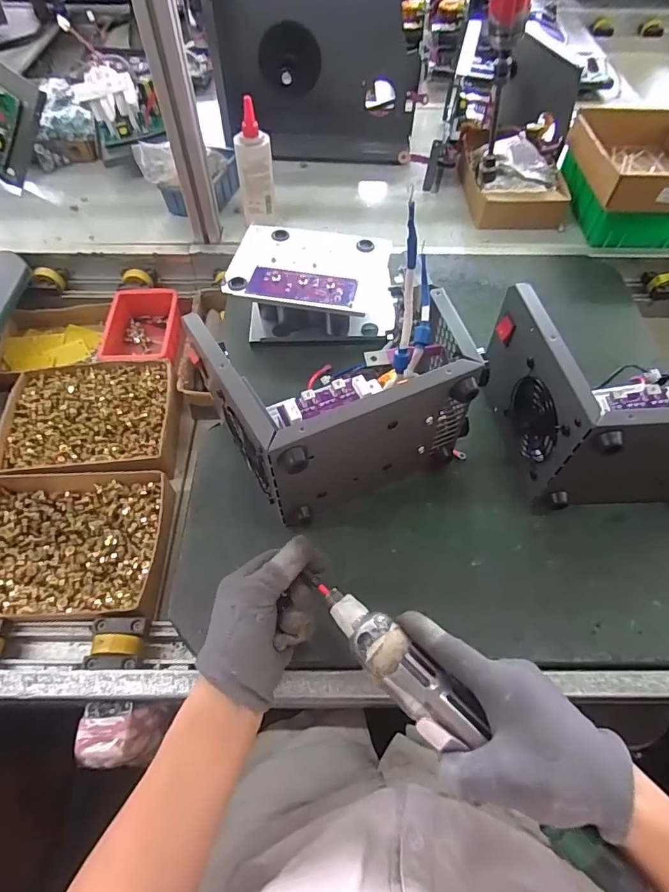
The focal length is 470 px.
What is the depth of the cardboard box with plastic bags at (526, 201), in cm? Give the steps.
Opposite edges: (459, 179), (563, 180)
Real span ≈ 17.8 cm
Span in pixels = √((563 - 459)² + (180 - 179)²) = 104 px
Distance = focal length × real span / span in pixels = 470 × 17.8 / 104 = 80.4 cm
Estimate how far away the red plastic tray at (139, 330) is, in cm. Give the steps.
Opposite edges: (103, 328), (181, 328)
Real span ≈ 12.1 cm
Span in pixels = 181 - 103 = 78 px
Distance = focal length × real span / span in pixels = 470 × 12.1 / 78 = 72.9 cm
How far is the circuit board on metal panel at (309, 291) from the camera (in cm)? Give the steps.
Opposite edges: (221, 284), (390, 284)
Real span ≈ 23.0 cm
Span in pixels = 390 - 221 = 169 px
Distance = focal length × real span / span in pixels = 470 × 23.0 / 169 = 64.0 cm
